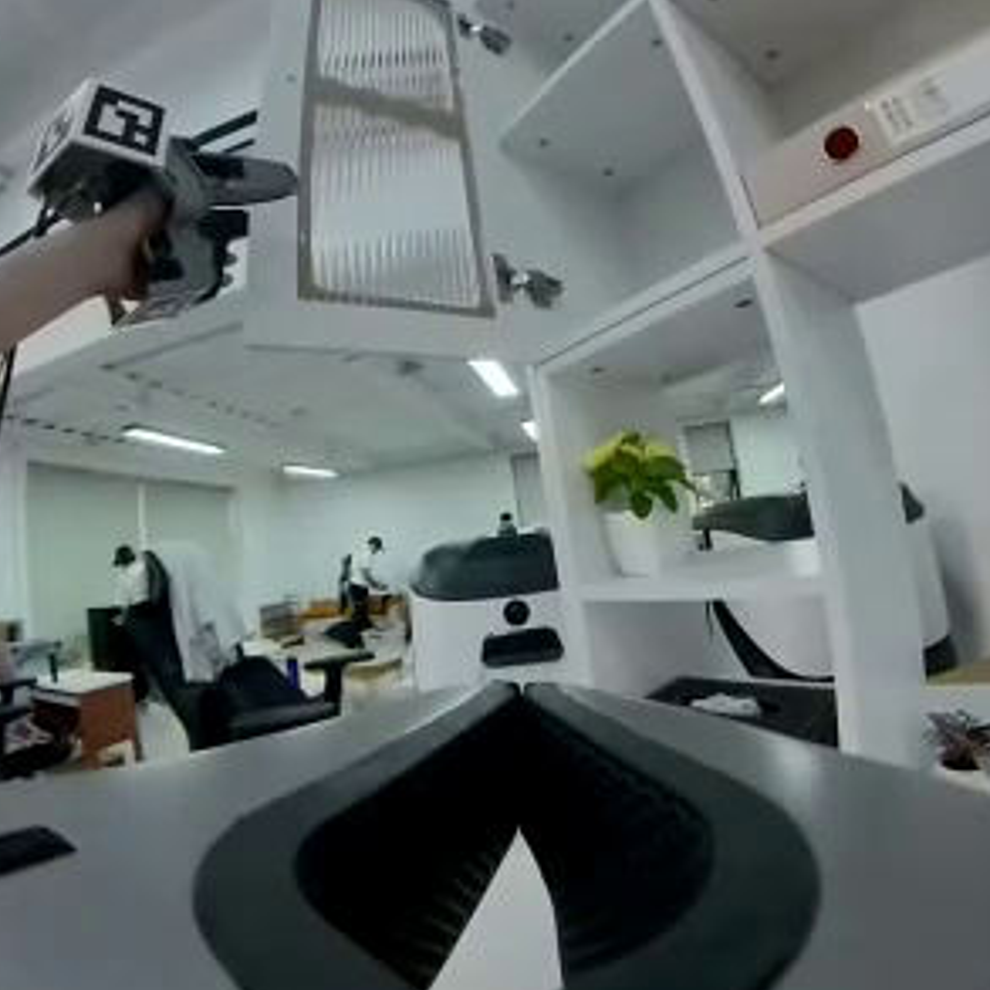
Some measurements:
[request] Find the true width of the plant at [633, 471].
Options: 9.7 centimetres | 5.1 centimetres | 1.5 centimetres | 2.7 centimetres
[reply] 9.7 centimetres
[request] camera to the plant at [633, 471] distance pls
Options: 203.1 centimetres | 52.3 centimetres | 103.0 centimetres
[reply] 52.3 centimetres
